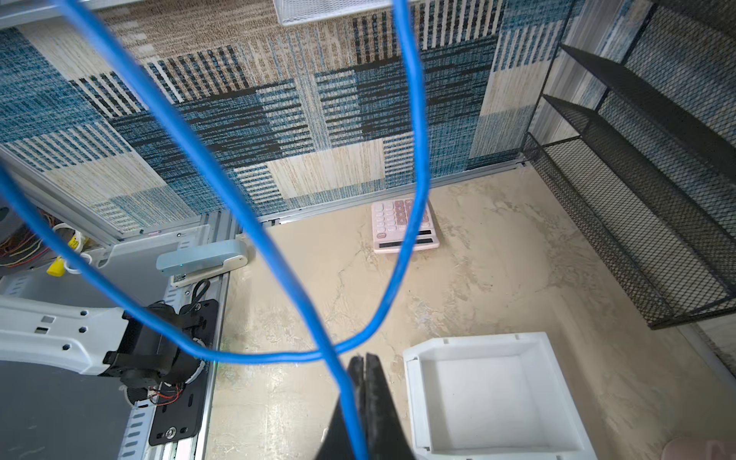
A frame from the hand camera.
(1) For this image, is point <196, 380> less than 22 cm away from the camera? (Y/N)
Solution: N
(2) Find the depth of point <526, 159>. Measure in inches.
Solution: It's about 25.5 in away.
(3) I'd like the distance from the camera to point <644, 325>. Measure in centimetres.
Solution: Depth: 38.6 cm.
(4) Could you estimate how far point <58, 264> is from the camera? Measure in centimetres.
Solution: Depth: 55.5 cm.
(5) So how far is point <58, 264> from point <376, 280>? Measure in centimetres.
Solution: ~68.4 cm
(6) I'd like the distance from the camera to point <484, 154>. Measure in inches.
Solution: It's 25.2 in away.
